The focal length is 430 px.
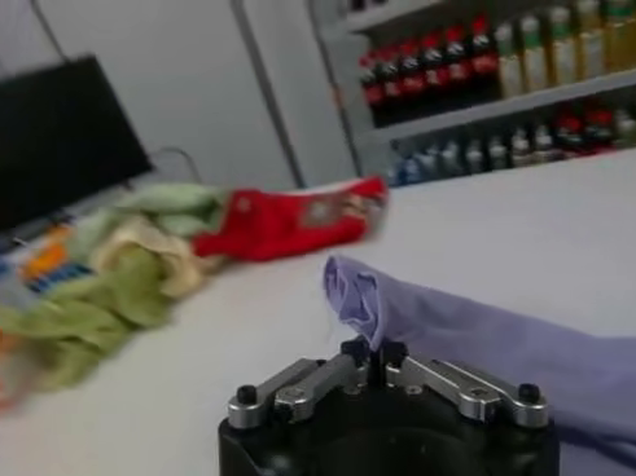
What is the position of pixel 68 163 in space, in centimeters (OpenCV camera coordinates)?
(-68.5, -20.4, 122.1)

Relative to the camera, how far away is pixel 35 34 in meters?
2.48

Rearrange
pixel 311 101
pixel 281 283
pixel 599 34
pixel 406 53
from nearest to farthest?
pixel 281 283
pixel 599 34
pixel 406 53
pixel 311 101

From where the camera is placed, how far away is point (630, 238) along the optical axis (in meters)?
0.38

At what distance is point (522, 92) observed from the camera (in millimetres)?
1250

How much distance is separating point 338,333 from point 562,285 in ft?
0.68

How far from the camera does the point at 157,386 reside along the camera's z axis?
0.43m

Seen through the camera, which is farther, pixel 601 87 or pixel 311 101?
pixel 311 101

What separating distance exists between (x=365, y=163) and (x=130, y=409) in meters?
1.22

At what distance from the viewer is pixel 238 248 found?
60.8 cm

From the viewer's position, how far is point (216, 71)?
226.8 cm

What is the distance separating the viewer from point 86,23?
238.6 cm

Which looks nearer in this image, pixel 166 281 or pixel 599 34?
pixel 166 281

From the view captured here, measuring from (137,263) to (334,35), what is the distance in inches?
42.72

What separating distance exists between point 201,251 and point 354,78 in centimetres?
103.6

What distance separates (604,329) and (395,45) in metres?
1.32

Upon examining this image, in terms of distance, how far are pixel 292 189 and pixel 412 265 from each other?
202.9 cm

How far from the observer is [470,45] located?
4.122ft

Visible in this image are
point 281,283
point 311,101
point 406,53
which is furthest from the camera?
point 311,101

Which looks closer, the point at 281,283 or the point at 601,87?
the point at 281,283

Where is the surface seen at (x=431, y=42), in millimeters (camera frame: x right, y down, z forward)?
(357, -612, 1317)

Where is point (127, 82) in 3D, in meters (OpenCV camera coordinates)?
(-1.062, -0.872, 2.472)

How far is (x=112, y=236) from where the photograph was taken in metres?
0.64
